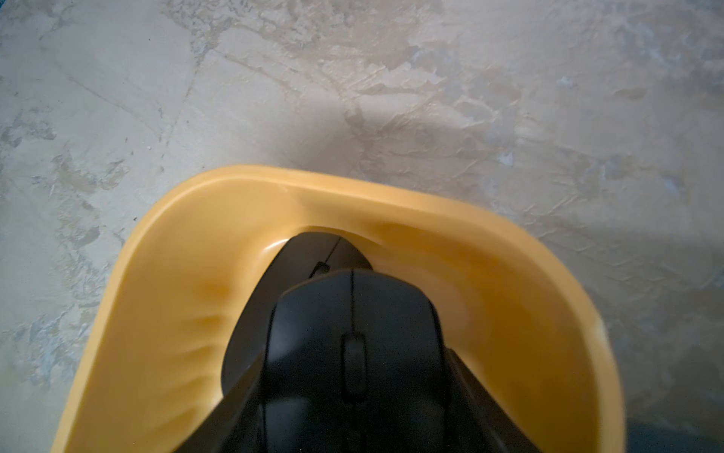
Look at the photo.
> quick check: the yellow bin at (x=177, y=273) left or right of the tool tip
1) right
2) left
2
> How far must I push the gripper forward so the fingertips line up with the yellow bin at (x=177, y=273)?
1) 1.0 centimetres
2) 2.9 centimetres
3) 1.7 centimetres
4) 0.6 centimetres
2
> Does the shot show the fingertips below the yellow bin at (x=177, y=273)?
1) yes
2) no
1
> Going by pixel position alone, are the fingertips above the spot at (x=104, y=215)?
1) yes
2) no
2
